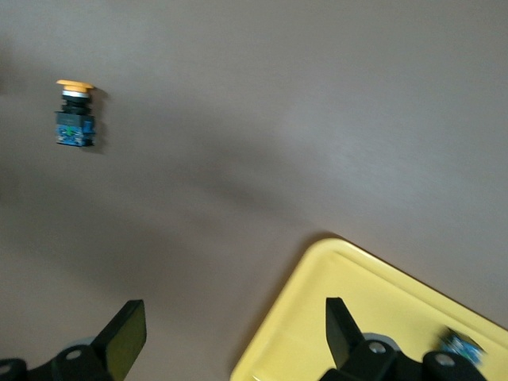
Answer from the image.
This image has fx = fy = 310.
What move in the plane perpendicular to the gripper's axis makes the tool tip face the dark-bodied button near (459, 345) head-on? I need it in cm.
right: 25.0 and down: 14.2
Should the hand be moved left or right to match up with the yellow tray near (373, 294)?
right
How far ahead of your fingertips is the dark-bodied button near (459, 345), counting only the way the gripper faces? I need it in cm.
17.5
